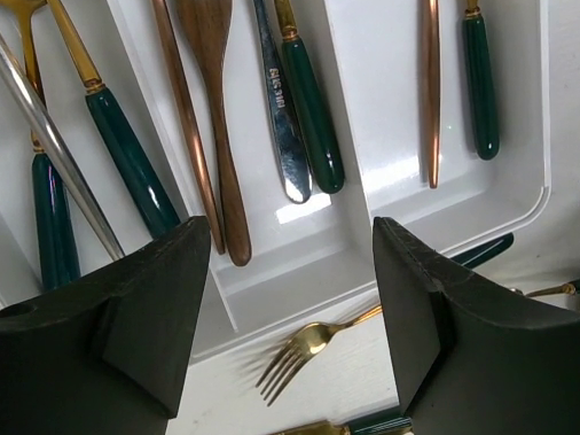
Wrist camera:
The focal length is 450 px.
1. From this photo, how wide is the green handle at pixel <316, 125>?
approx. 1.4 cm
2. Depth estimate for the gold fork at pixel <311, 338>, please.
approx. 27.9 cm
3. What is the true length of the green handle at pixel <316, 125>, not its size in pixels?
approx. 7.9 cm
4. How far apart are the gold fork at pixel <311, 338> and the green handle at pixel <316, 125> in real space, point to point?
approx. 13.9 cm
